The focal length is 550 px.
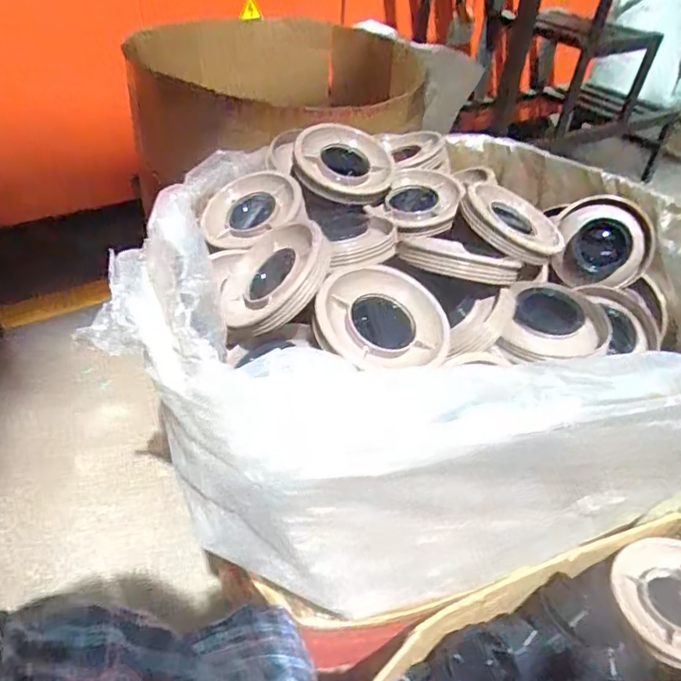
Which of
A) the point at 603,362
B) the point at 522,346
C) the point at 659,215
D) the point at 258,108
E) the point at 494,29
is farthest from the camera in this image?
the point at 494,29

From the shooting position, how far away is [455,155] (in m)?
0.852

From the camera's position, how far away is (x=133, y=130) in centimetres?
123.1

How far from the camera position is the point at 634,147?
2.012 m

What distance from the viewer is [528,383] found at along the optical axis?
1.313 ft

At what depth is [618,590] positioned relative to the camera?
570mm

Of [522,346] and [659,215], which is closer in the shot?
[522,346]

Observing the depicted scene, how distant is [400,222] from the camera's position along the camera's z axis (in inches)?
25.67

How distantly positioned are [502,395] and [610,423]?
3.06 inches

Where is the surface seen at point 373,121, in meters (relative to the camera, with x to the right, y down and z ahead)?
(0.063, -0.418, 1.051)

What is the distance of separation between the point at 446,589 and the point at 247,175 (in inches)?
20.48

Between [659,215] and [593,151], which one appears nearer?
[659,215]

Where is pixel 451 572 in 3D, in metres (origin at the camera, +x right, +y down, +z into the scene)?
(0.091, 0.189, 0.451)

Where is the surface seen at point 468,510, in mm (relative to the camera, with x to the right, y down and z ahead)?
(98, 129, 418)

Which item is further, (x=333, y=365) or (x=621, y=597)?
(x=621, y=597)

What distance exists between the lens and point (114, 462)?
3.498 feet

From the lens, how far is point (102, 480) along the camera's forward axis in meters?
1.037

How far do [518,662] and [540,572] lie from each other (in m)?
0.085

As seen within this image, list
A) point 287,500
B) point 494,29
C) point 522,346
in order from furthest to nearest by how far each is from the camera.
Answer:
point 494,29 → point 522,346 → point 287,500

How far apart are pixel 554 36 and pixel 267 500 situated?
1996 millimetres

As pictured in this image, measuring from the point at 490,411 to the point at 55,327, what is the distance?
3.938 ft

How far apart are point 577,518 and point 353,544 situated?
0.211 meters

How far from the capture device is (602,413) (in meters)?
0.387
